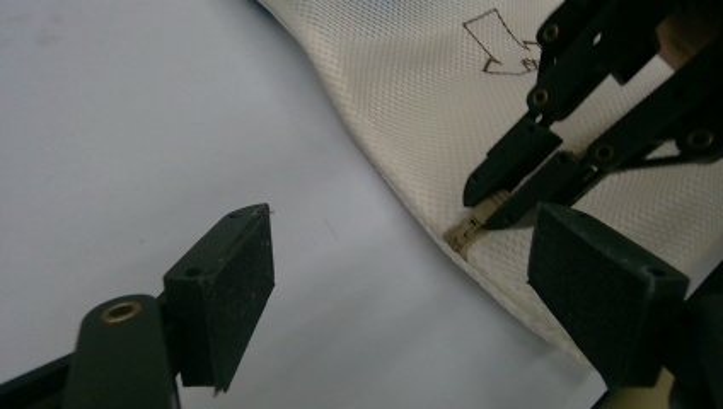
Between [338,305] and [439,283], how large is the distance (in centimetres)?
4.5

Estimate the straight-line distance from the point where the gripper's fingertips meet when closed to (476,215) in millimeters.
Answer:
53

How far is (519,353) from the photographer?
0.488 feet

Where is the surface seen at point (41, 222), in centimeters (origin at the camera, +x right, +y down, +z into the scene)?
(-13.8, 0.8, 15.8)

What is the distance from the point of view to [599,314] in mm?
74

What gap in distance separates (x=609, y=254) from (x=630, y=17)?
0.088m

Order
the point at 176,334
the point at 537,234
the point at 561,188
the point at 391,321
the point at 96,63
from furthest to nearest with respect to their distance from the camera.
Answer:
the point at 96,63
the point at 391,321
the point at 561,188
the point at 537,234
the point at 176,334

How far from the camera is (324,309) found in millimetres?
150

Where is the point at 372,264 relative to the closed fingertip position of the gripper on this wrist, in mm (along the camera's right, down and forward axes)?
(-5, 19, 50)

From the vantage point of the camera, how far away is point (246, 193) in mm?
177

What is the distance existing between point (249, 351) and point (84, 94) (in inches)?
6.78

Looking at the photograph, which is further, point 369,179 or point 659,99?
point 369,179

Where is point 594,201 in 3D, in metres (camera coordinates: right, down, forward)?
(0.120, -0.002, 0.190)

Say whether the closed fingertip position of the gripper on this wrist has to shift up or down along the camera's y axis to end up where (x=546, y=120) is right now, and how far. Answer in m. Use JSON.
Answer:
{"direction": "up", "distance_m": 0.039}

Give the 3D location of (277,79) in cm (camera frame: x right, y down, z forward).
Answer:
(-5.1, -7.6, 22.4)

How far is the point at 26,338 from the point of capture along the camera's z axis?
133mm

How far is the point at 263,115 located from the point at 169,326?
16.0cm

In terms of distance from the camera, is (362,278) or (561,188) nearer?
(561,188)

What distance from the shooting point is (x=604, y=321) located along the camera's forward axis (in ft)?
0.237

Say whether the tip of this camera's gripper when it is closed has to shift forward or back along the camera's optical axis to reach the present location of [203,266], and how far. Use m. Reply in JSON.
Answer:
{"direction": "back", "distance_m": 0.045}

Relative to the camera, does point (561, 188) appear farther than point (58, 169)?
No

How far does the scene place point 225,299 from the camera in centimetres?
7.1

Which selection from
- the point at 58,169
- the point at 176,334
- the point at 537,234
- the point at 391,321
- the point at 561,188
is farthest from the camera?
the point at 58,169

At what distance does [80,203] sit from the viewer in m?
0.165

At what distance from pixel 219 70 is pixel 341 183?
110 mm

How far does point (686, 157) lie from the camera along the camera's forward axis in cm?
10.4

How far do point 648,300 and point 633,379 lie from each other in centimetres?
1.6
